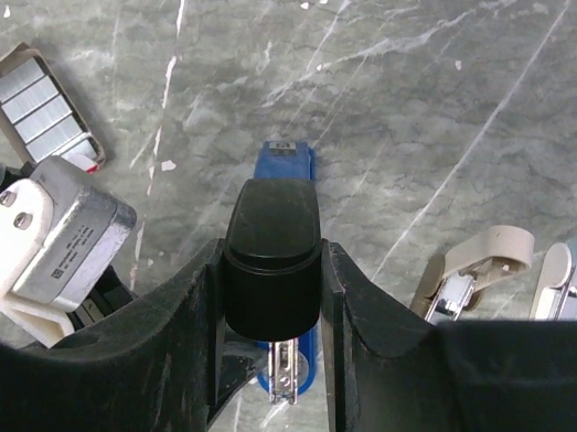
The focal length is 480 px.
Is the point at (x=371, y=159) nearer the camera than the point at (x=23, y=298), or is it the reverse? Looks like the point at (x=23, y=298).
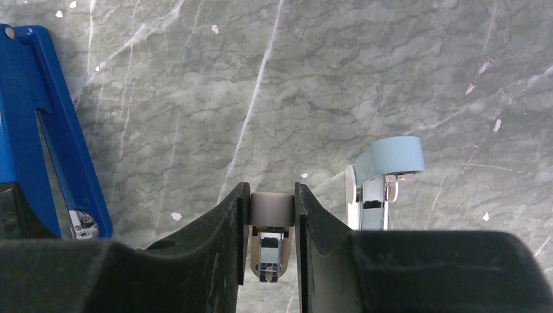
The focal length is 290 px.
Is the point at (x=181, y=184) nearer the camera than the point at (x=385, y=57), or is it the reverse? Looks like the point at (x=385, y=57).
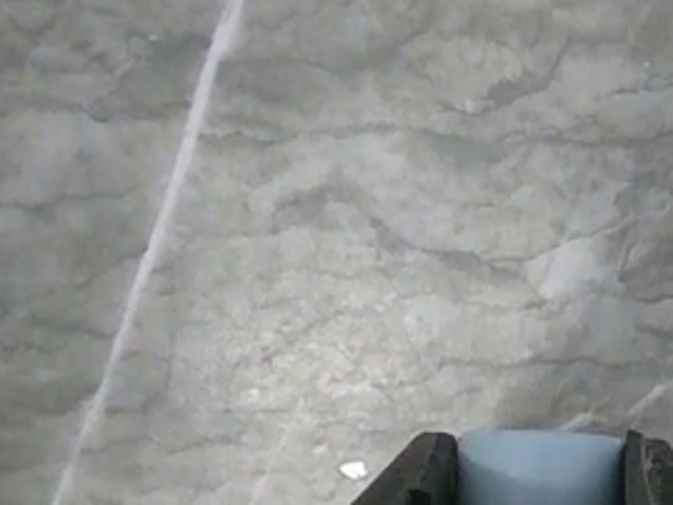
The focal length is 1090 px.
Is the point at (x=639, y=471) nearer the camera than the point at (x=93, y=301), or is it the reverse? Looks like the point at (x=639, y=471).
